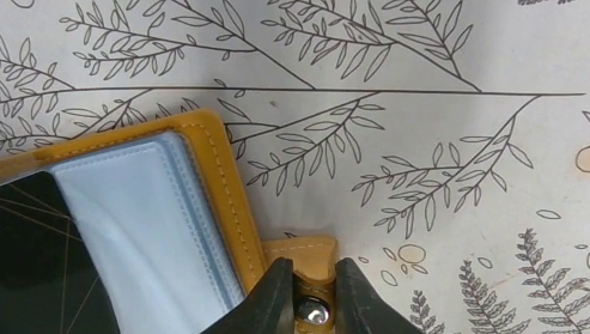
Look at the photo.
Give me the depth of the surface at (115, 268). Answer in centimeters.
15.7 centimeters
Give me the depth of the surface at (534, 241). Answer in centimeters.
14.7 centimeters
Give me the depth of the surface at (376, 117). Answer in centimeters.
14.0 centimeters
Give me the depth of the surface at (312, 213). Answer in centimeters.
15.3 centimeters
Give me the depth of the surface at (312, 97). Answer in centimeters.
14.0 centimeters
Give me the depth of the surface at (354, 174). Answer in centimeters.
14.6 centimeters
